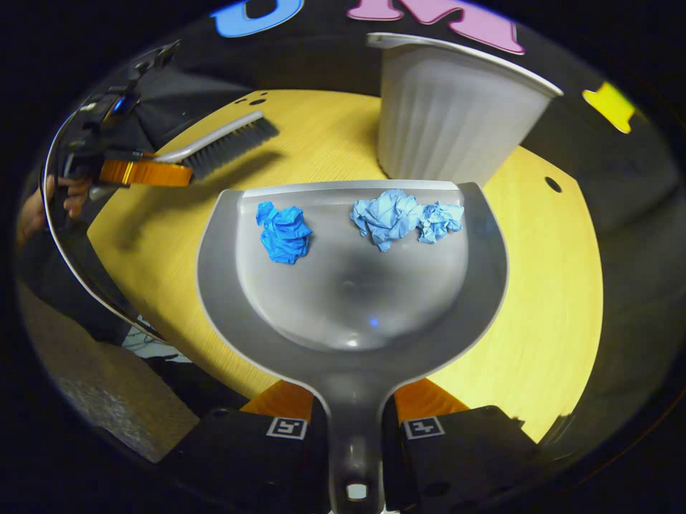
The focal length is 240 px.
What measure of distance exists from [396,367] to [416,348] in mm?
21

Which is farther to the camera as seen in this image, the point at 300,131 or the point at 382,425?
the point at 300,131

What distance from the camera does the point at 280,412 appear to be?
7.5 centimetres

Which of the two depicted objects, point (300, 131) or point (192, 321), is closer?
point (192, 321)

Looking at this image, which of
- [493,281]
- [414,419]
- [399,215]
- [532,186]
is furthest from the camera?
[532,186]

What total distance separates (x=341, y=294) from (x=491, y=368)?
159mm

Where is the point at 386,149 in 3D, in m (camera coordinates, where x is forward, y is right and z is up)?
(0.209, 0.043, 0.126)

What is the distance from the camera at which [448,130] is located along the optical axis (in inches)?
5.34

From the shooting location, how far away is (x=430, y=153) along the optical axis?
0.17 meters

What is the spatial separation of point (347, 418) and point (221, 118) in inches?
21.81

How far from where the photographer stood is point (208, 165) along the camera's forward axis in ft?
0.56

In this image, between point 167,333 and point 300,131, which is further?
point 300,131

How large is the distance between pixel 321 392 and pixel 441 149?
207 mm

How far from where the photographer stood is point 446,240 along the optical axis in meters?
0.16

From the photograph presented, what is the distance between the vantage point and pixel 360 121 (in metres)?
0.30

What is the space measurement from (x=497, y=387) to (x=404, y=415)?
14.9 centimetres

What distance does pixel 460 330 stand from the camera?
0.373ft

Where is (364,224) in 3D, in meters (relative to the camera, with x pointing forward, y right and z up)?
(0.170, 0.016, 0.028)

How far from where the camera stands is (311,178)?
24.4 centimetres

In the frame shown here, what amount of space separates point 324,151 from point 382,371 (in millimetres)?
278

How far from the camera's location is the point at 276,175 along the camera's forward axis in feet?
0.82

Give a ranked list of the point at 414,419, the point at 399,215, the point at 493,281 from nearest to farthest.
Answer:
the point at 414,419
the point at 493,281
the point at 399,215

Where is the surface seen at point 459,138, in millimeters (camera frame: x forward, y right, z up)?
(137, 89, 105)
